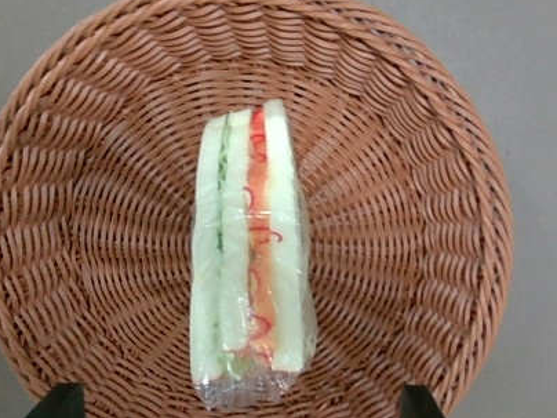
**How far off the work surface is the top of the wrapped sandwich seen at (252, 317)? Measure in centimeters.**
12.9 cm

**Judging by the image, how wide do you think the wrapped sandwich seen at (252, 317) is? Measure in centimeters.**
5.3 cm

